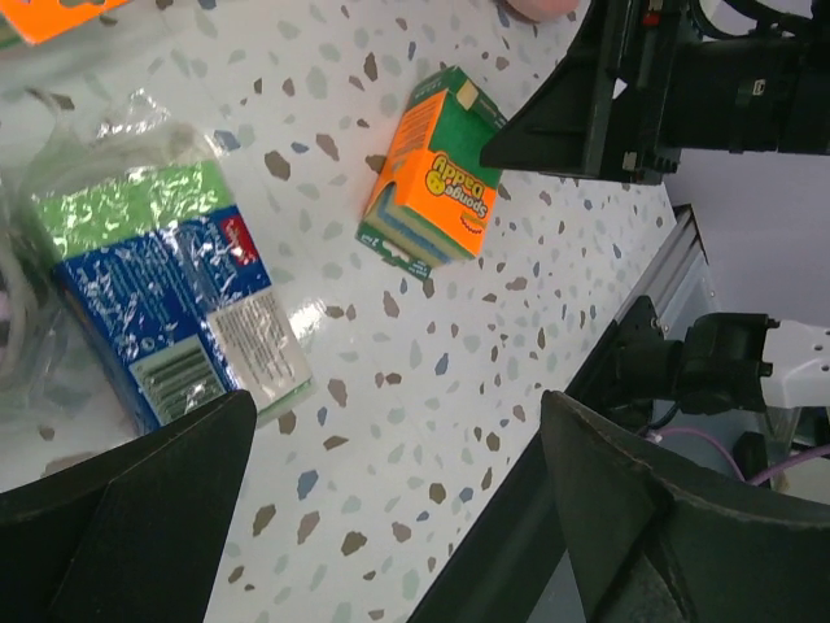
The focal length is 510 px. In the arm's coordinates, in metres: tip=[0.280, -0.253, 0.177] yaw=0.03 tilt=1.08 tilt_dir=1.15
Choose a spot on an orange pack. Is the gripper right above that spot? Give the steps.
Orange pack: at (433, 195)
Where the gripper would land: (255, 382)
Offset right in the picture: about 0.121 m
Offset up in the picture: about 0.115 m
Picture right, in the arm's axes = (cos(yaw), sin(yaw)) = (cos(0.03), sin(0.03)) = (1.000, 0.030)
Picture up, in the arm's axes = (-sin(yaw), cos(yaw)) = (-0.030, 1.000)
Move = offset right * picture right + offset up * picture up = 0.121 * (1.000, 0.030) + 0.115 * (-0.030, 1.000) = (0.118, 0.119) m
New position = tip + move = (0.280, -0.253) + (0.118, 0.119) = (0.398, -0.134) m
Length of the move = sqrt(0.118^2 + 0.119^2) = 0.168 m
Lined up (within 0.02 m)? 0.168 >= 0.02, so no
